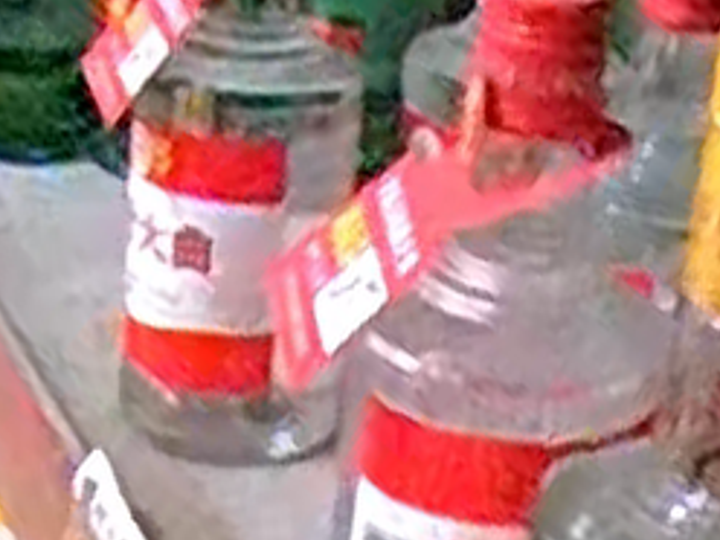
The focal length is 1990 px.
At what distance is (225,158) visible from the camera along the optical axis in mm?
649

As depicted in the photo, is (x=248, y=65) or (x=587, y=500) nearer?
(x=587, y=500)

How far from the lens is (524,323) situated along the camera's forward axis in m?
0.456

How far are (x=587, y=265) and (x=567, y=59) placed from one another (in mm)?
49

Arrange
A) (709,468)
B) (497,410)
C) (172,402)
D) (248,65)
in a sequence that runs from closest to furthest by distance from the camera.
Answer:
1. (709,468)
2. (497,410)
3. (248,65)
4. (172,402)

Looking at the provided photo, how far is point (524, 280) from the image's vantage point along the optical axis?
0.456 metres

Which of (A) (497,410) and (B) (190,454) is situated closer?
(A) (497,410)

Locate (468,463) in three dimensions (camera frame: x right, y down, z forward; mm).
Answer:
(25, 45, 466)

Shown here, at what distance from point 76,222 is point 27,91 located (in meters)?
0.117

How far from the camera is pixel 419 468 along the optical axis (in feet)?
1.541

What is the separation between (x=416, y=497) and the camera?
1.553 feet

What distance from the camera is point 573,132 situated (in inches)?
18.10

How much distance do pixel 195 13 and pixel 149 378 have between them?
0.136 metres

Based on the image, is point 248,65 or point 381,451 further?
point 248,65

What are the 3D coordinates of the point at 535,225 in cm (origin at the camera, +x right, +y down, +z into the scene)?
(4.0, -1.0, 45.5)

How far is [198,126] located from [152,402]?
0.387ft

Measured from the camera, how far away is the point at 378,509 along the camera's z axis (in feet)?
1.589

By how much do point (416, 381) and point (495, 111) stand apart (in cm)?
6.4

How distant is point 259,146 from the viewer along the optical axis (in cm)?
65.3

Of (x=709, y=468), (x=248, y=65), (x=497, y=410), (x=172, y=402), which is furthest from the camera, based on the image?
(x=172, y=402)

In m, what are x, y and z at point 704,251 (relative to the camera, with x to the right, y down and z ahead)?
(0.068, -0.004, 0.392)

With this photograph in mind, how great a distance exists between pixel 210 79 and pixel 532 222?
209 millimetres

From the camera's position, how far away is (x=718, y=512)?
41.6 centimetres
